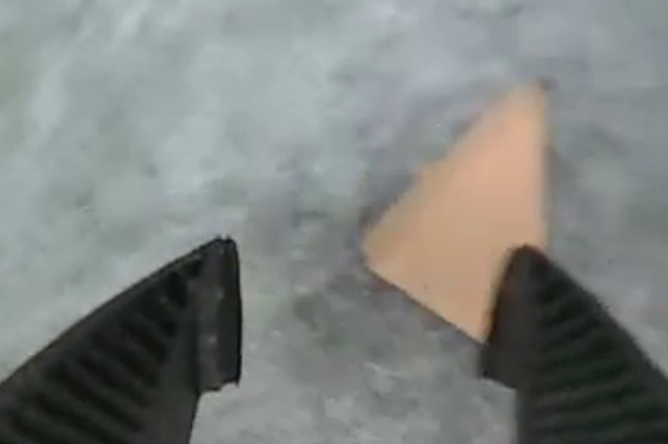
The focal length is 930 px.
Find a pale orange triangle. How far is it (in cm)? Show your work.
Location: (468, 209)
Opposite edges: (414, 297), (547, 113)
Size in the image = sqrt((547 - 414)^2 + (297 - 113)^2) = 227 px
Actual size: about 3.5 cm
Depth = focal length * actual size / size in the image = 930 * 3.5 / 227 = 14.3 cm
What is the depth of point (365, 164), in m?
0.14
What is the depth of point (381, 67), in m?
0.13
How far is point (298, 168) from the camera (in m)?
0.14
